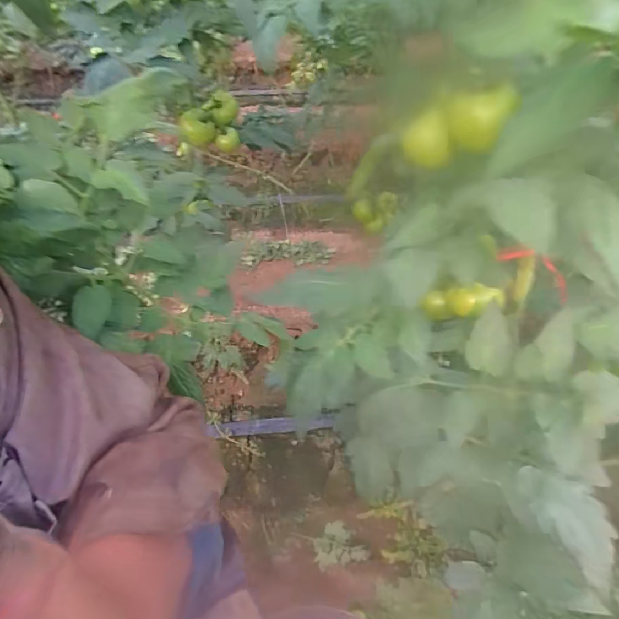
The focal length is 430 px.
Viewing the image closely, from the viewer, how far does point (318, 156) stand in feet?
8.39

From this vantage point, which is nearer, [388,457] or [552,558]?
[552,558]

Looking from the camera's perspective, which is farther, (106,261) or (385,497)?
(385,497)

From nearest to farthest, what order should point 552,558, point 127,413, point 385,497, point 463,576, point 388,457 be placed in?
1. point 127,413
2. point 552,558
3. point 463,576
4. point 388,457
5. point 385,497

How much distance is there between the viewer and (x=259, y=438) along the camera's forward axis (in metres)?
1.60

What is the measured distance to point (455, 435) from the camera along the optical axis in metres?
0.48

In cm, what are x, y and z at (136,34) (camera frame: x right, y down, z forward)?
(-27.6, -43.9, 68.4)

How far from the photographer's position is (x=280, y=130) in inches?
42.57

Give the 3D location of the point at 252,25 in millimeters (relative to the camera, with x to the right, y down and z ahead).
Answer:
(-85, -423, 636)

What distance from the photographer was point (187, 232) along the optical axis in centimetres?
44.2

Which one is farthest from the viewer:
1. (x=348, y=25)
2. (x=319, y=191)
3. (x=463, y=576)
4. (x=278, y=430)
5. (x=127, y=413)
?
(x=319, y=191)

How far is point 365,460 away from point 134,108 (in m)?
0.49

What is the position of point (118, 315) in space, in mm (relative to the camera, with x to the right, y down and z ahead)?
(-176, 6, 394)

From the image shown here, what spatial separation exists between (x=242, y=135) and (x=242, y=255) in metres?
1.10

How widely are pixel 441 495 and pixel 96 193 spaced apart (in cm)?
52.5

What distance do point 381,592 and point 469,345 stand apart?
1.09m

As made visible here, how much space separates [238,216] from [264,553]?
1716 mm

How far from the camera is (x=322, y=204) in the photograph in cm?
236.9

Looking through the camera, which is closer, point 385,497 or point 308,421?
point 385,497

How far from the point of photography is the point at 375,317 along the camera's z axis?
0.43 m

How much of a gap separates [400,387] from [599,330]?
0.21 metres

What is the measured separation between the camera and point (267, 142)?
1.07 metres

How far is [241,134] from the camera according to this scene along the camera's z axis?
102.6cm
